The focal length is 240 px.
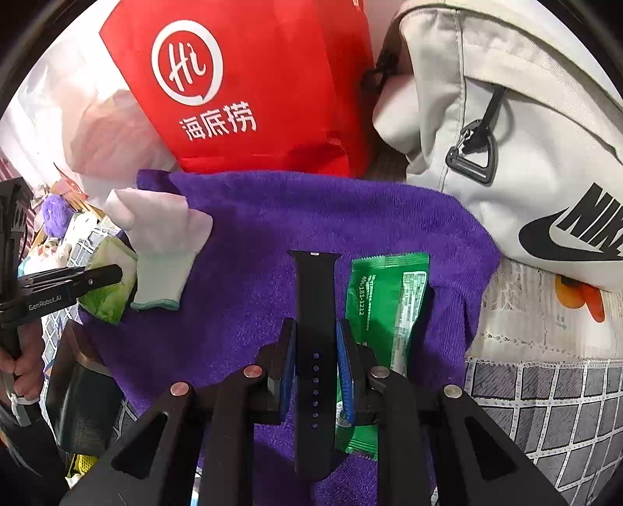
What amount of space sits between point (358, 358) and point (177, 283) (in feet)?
0.568

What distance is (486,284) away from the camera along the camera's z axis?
0.349ft

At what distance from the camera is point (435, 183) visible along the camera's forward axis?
0.466 ft

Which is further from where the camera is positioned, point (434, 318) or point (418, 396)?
point (434, 318)

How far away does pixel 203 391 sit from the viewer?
0.068 m

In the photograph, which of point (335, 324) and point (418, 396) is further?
point (335, 324)

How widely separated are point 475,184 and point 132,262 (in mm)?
298

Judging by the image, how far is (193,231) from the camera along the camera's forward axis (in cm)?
20.4

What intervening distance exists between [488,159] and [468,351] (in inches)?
4.73

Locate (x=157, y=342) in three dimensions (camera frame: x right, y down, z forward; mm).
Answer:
(-138, 67, 167)

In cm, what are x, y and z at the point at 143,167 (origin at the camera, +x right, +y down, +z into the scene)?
(-22.7, -12.8, 23.5)

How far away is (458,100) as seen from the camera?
0.102 meters

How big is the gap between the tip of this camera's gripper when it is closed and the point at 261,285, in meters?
0.068

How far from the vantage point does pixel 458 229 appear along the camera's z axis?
12.9 centimetres

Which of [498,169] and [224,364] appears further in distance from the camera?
[224,364]

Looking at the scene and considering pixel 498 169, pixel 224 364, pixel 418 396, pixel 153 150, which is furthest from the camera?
pixel 153 150

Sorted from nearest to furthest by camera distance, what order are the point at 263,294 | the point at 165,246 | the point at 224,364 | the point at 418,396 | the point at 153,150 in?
the point at 418,396, the point at 224,364, the point at 263,294, the point at 165,246, the point at 153,150

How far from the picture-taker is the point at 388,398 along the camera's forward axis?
2.47 inches

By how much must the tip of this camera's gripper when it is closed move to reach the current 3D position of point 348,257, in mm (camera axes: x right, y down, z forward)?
(22, -42, 43)

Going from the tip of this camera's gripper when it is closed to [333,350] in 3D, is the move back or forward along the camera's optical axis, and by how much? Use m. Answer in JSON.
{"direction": "back", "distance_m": 0.025}

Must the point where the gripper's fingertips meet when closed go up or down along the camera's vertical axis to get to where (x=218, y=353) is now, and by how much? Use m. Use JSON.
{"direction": "down", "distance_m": 0.027}

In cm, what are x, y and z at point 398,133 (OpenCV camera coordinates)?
(5.9, -9.5, 14.7)

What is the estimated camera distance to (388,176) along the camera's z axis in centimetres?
21.0

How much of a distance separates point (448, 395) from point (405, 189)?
131 millimetres

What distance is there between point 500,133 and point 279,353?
6.41 inches

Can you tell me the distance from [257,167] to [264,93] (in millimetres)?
77

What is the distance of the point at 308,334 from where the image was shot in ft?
0.352
